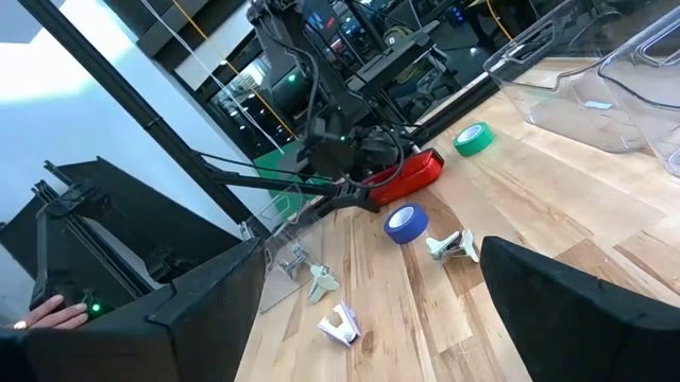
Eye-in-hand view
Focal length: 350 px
**Question:** What is the distance between the camera and point [473, 158]?
**Answer:** It's about 0.548 m away.

**Question:** How far from point [105, 156] is point [69, 38]?
**Answer:** It's about 2.783 m.

**Question:** What is the distance between point [545, 275] and point [473, 158], measured point to point?
**Answer:** Roughly 0.499 m.

**Question:** For this image, determine the depth of point [105, 156].
**Answer:** It's about 2.969 m away.

**Question:** Which one is more in the foreground, point [177, 317] or point [232, 38]?
**Answer:** Going with point [177, 317].

